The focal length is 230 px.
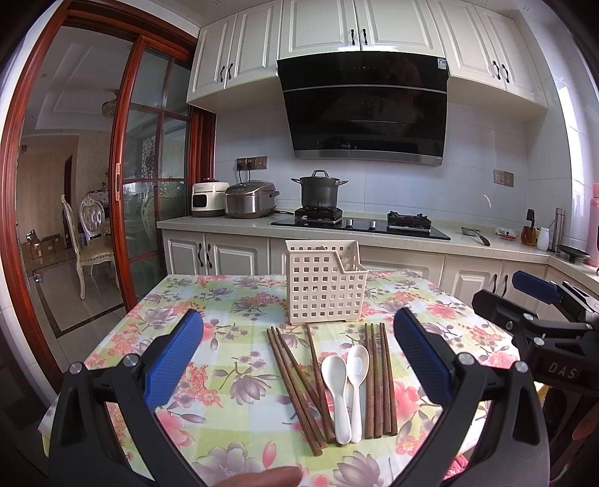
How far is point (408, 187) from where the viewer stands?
1.27 m

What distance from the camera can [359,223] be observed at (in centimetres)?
108.6

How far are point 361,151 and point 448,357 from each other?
4.392 ft

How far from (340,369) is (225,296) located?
1.123 feet

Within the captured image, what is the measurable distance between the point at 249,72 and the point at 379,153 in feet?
3.01

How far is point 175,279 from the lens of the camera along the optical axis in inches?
24.07

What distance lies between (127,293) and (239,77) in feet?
4.93

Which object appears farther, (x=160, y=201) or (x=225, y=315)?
(x=160, y=201)

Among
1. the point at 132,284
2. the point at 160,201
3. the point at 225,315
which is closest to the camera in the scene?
the point at 225,315

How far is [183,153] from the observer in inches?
60.93

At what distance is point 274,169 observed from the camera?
1537 millimetres

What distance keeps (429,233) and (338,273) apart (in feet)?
2.35

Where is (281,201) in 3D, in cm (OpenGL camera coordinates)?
(-11.7, 31.2, -157.1)

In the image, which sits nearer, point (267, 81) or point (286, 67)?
point (286, 67)

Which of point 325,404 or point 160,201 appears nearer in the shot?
point 325,404

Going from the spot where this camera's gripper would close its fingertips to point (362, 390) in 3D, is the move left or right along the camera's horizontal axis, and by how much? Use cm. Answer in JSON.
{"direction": "right", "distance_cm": 8.6}

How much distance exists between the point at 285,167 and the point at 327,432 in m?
1.52

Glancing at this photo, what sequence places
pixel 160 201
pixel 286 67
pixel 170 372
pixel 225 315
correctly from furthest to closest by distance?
pixel 160 201 > pixel 286 67 > pixel 225 315 > pixel 170 372

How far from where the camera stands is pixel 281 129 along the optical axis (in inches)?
57.37

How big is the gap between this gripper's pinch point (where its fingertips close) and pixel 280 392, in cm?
20.2

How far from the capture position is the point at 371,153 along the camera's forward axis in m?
1.21

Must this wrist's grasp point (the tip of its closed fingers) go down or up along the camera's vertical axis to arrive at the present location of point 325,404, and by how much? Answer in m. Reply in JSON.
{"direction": "down", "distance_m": 0.152}

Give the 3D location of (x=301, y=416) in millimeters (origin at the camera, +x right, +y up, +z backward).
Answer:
(4, -197, -216)

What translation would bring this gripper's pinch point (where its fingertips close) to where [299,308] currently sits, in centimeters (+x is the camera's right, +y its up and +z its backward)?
(0.2, -7.9, -28.2)

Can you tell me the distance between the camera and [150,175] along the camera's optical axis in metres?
1.29

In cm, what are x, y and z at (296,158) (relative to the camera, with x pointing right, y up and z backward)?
(-1.4, 58.8, -147.1)

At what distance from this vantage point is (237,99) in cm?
132.7
